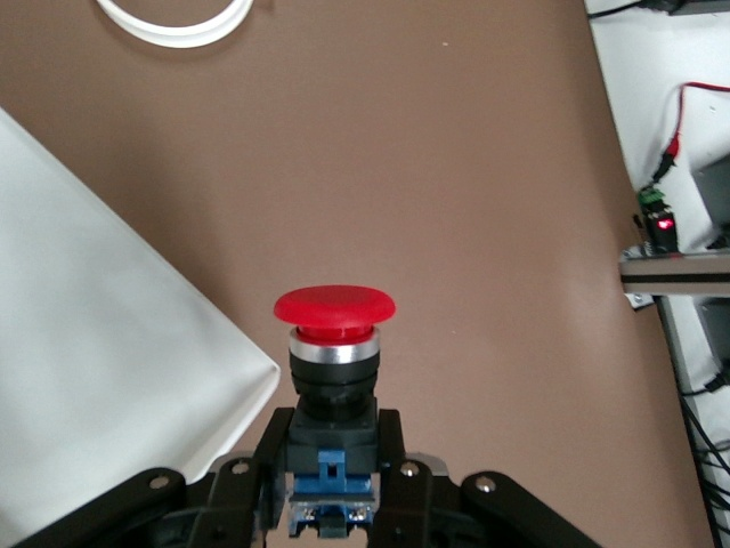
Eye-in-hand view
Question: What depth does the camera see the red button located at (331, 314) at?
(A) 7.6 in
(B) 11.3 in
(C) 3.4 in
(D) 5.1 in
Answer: (D) 5.1 in

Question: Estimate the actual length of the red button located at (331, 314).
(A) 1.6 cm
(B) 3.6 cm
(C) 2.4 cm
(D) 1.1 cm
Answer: (B) 3.6 cm

